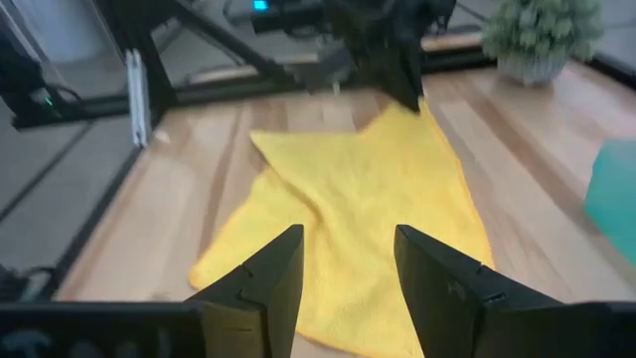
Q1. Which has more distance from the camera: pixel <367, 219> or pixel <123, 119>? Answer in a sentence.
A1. Given pixel <123, 119> and pixel <367, 219>, the farther one from the lens is pixel <123, 119>.

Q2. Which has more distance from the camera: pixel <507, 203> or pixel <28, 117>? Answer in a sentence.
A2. Given pixel <28, 117> and pixel <507, 203>, the farther one from the lens is pixel <28, 117>.

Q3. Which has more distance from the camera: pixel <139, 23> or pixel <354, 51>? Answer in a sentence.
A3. Given pixel <354, 51> and pixel <139, 23>, the farther one from the lens is pixel <139, 23>.

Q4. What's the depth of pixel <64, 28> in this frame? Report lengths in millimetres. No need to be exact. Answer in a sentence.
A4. Pixel <64, 28> lies at roughly 2952 mm from the camera.

